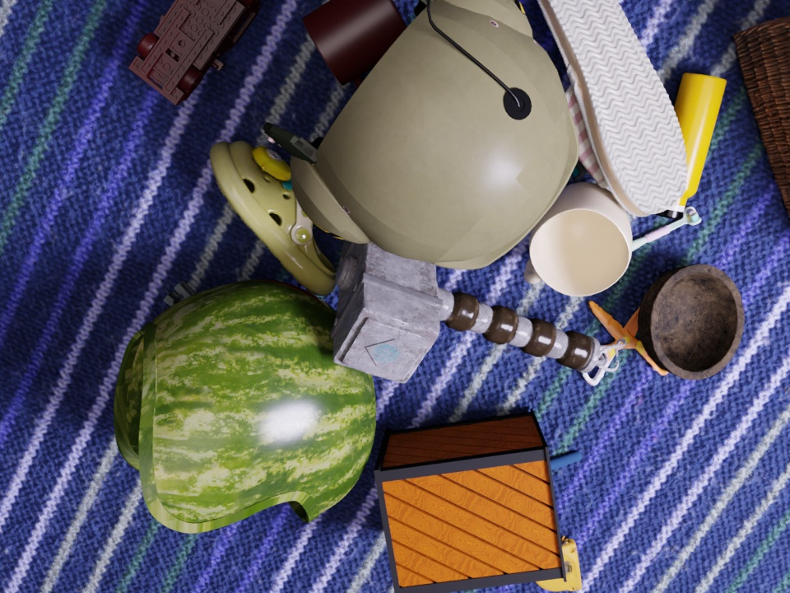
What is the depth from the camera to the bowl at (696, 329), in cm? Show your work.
Opposite edges: (690, 265), (690, 379)
Physical span parallel to the image plane: about 12.2 cm
Span in the image = 379 - 265 = 114 px
Focal length: about 760 px
Depth = focal length * physical span / span in the image = 760 * 12.2 / 114 = 81.3 cm
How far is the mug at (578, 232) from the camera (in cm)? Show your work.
Opposite edges: (578, 182), (578, 297)
Physical span parallel to the image plane: about 11.7 cm
Span in the image = 297 - 182 = 115 px
Depth = focal length * physical span / span in the image = 760 * 11.7 / 115 = 77.3 cm
